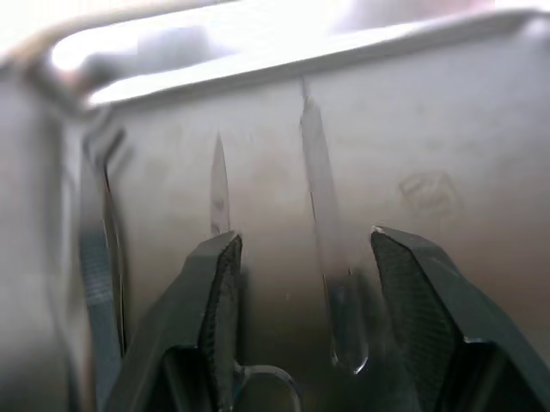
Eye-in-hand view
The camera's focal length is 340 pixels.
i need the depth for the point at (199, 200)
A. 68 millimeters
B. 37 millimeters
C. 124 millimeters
C. 124 millimeters

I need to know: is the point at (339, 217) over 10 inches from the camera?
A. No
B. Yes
A. No

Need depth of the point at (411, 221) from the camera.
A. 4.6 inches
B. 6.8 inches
A. 4.6 inches

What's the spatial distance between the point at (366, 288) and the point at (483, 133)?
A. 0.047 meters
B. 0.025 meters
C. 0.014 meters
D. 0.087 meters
D. 0.087 meters

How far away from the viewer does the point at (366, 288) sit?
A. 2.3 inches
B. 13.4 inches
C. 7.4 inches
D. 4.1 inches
D. 4.1 inches

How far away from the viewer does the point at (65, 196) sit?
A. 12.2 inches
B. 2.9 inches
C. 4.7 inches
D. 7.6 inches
C. 4.7 inches

